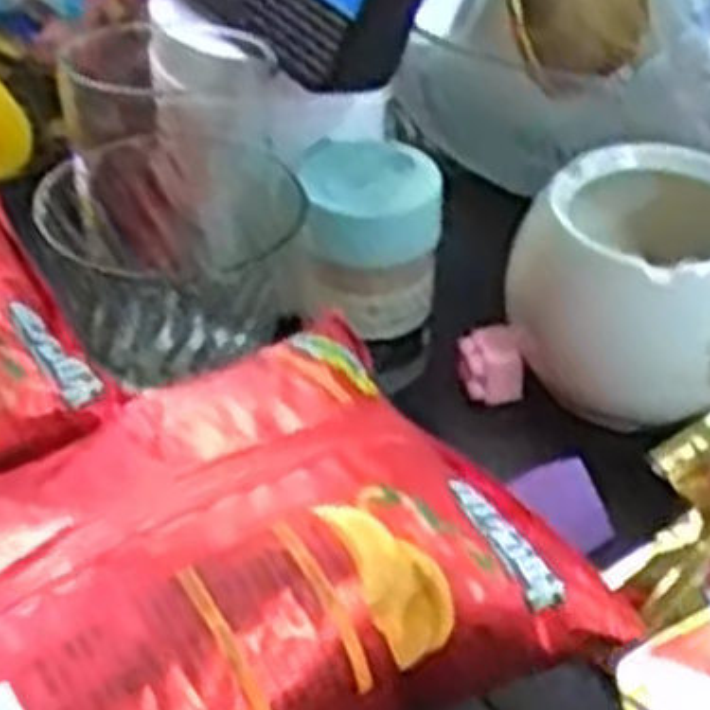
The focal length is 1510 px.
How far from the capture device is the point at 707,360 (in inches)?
19.45

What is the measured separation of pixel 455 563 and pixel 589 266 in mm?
165

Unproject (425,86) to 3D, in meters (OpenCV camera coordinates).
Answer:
(0.026, -0.099, 0.554)

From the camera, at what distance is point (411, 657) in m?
0.364

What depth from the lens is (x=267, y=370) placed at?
41.8 centimetres

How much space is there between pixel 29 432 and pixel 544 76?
0.777 ft

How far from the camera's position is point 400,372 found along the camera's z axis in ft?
1.776

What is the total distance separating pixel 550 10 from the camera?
21.04 inches

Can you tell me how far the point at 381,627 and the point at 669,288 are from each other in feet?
0.593

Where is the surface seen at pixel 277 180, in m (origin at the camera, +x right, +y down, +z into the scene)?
(-0.025, -0.057, 0.498)

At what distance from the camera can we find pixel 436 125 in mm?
568

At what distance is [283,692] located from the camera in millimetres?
346

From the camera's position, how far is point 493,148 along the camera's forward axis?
565 mm

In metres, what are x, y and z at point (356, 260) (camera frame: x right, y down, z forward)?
(0.001, -0.032, 0.503)

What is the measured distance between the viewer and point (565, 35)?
0.542 metres

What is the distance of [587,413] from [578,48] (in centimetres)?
13.5
